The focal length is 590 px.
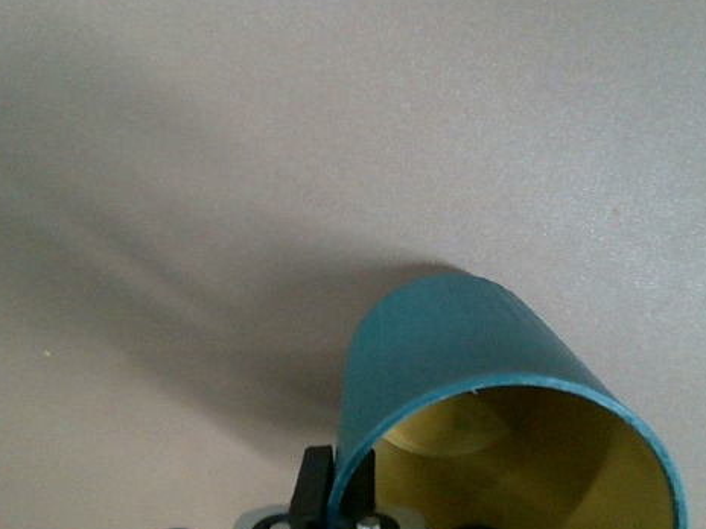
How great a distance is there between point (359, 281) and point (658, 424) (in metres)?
0.139

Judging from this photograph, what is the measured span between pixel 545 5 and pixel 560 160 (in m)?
0.055

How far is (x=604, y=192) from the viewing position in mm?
218

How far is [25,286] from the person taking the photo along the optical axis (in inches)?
8.86

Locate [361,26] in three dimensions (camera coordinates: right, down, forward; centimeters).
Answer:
(0.3, -8.4, 20.6)

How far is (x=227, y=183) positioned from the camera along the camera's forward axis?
0.217 m

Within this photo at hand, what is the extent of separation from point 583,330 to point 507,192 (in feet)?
0.210

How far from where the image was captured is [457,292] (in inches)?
7.62

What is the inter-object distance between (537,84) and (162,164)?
0.139 meters

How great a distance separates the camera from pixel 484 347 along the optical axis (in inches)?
5.30

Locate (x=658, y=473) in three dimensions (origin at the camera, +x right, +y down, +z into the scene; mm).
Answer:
(73, 50, 137)

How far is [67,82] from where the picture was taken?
210mm

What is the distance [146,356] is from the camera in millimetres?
230

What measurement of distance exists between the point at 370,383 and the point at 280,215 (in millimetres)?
94

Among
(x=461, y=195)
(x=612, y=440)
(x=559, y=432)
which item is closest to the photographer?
(x=612, y=440)

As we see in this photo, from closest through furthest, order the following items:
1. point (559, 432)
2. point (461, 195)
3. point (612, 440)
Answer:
point (612, 440) < point (559, 432) < point (461, 195)

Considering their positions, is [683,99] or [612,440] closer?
[612,440]

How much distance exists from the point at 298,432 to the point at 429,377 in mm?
125

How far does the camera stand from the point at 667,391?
23.6 centimetres

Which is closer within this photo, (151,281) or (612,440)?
(612,440)

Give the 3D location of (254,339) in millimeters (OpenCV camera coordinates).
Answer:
(-37, 29, 228)

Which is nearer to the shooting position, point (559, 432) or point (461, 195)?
point (559, 432)

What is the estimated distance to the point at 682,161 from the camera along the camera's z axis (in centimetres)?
21.5
